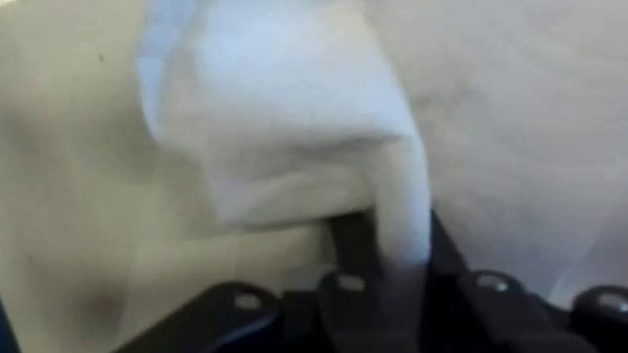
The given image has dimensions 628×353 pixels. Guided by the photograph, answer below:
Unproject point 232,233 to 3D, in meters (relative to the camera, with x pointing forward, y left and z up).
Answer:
(0.173, 0.020, -0.014)

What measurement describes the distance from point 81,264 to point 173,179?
1.27 inches

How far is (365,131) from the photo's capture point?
151 mm

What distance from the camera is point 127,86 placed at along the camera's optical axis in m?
0.157

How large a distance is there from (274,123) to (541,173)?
6.3cm

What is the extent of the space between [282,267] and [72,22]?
0.075m

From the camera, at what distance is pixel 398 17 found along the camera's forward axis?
0.510 ft

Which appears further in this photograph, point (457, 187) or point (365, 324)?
point (457, 187)

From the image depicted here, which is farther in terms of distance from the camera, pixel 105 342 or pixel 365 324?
pixel 105 342

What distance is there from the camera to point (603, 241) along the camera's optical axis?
18.3cm

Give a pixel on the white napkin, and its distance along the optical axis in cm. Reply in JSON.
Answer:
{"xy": [528, 18], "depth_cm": 15.8}

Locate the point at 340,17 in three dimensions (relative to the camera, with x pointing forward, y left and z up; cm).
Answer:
(15.5, -0.5, 3.3)

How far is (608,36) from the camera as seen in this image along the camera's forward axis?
16.1 cm

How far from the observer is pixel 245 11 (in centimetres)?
15.2

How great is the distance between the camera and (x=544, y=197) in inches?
6.87

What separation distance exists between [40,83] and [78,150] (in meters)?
0.017

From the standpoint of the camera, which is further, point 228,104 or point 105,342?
point 105,342

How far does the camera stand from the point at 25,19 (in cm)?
15.0
